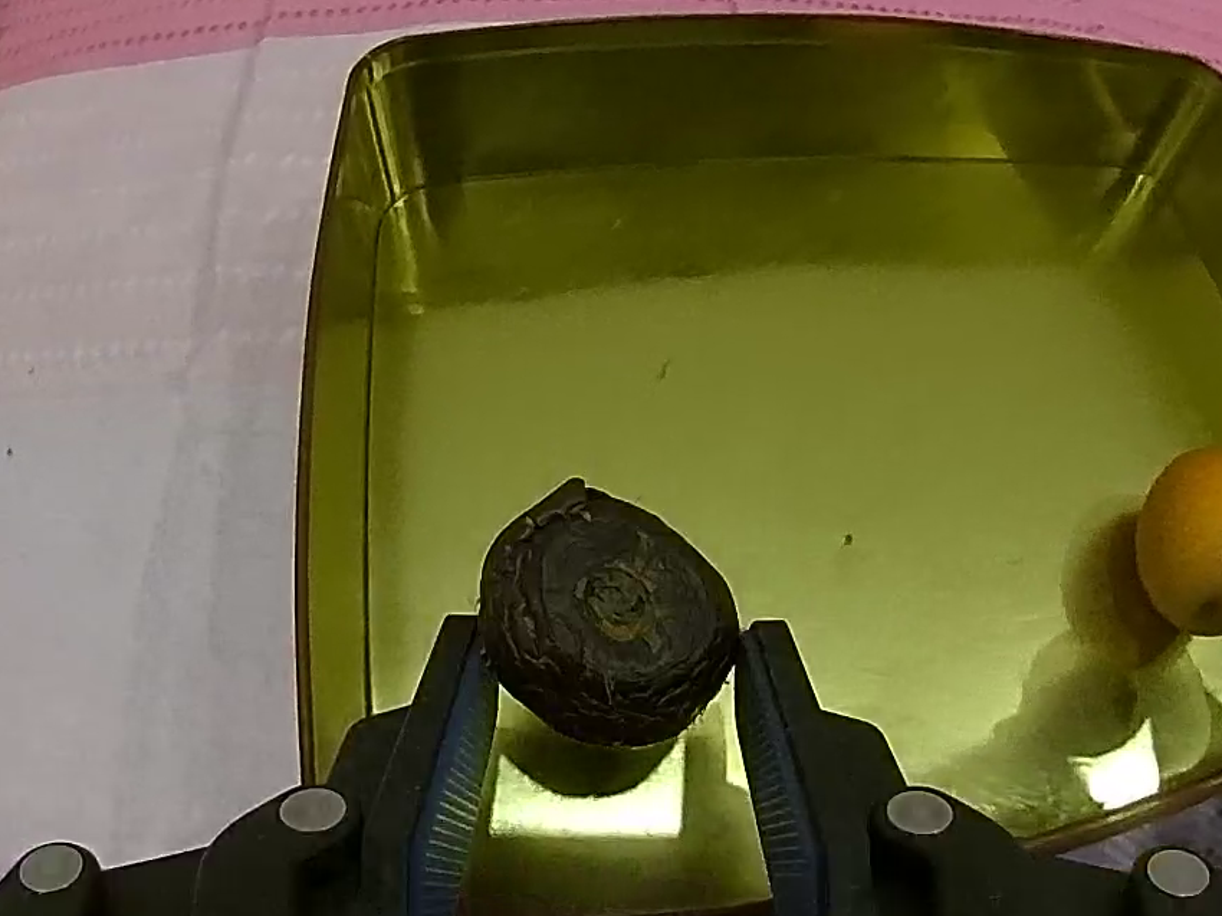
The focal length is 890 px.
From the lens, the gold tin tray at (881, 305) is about 0.208 meters away.
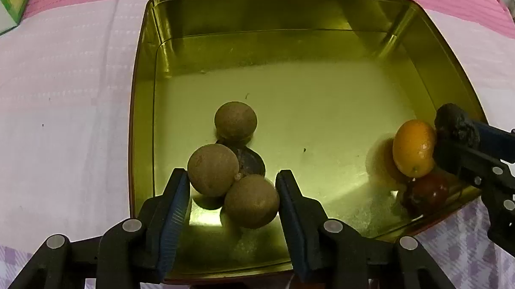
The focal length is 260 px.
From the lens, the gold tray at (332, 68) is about 0.201 meters away.
